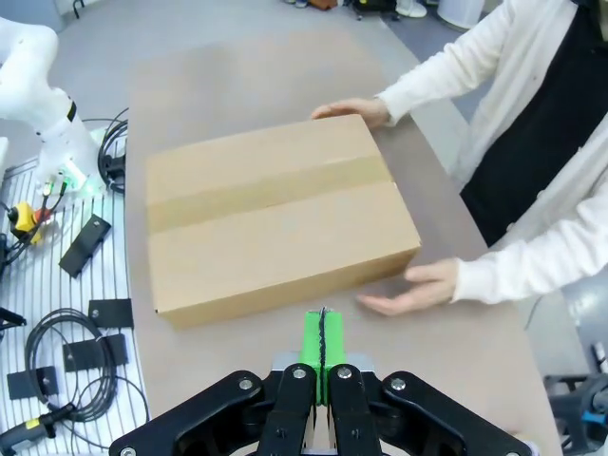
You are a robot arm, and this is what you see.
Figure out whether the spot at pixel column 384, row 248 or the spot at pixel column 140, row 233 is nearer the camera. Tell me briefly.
It looks like the spot at pixel column 384, row 248 is nearer.
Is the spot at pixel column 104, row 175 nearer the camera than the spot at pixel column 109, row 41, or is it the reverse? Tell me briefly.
The spot at pixel column 104, row 175 is nearer the lens.
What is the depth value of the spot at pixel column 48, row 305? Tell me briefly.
The camera is 60.5 cm from the spot at pixel column 48, row 305.
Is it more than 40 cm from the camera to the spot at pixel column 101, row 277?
yes
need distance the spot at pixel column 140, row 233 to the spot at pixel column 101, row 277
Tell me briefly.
Around 21.7 cm, point to point.
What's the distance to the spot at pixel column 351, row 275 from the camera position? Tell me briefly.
45.2 cm or so.
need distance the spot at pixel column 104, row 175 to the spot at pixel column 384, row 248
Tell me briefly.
I'd say 67.5 cm.
